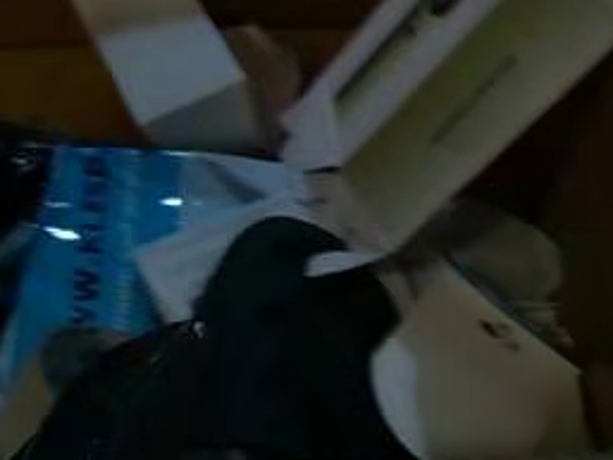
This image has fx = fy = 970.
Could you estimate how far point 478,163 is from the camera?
31 cm
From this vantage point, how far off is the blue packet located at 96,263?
34 cm
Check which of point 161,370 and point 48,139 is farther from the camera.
point 48,139
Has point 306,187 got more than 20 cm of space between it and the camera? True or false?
true
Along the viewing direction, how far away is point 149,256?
34 cm
